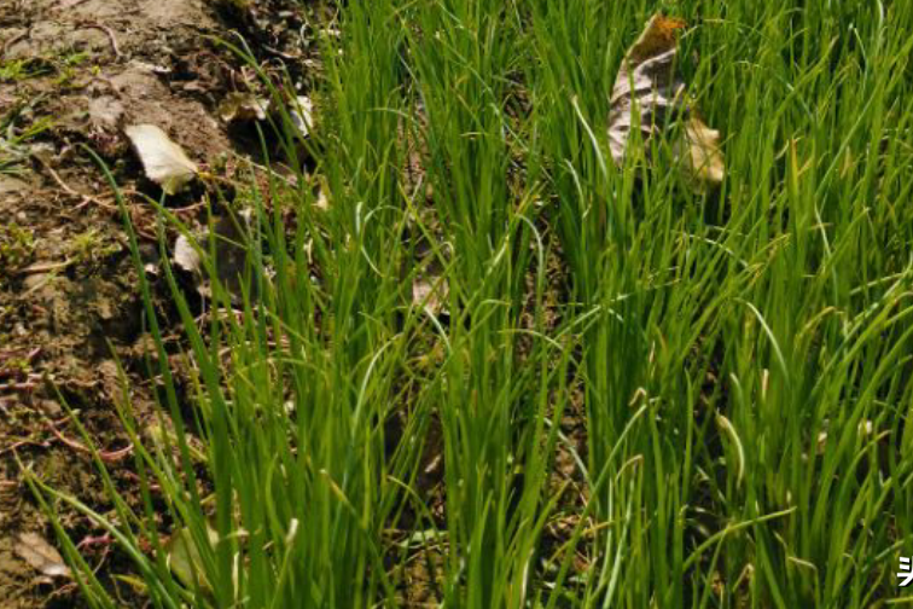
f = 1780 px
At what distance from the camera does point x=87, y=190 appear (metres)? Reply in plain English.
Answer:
Point x=87, y=190 has a depth from the camera of 1.42 metres.
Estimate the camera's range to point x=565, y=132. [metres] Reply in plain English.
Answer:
Point x=565, y=132 lies at roughly 1.41 metres from the camera.
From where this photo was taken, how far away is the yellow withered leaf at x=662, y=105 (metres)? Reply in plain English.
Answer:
Along the camera's viewing axis, the yellow withered leaf at x=662, y=105 is 1.48 metres out.
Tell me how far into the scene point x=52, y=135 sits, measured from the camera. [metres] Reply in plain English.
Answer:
The scene depth at point x=52, y=135 is 1.46 metres.
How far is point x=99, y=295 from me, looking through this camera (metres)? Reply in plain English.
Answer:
Point x=99, y=295 sits 1.34 metres from the camera.
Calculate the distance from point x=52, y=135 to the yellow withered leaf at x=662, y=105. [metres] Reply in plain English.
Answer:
Taking depth into account, point x=52, y=135 and the yellow withered leaf at x=662, y=105 are 0.50 metres apart.
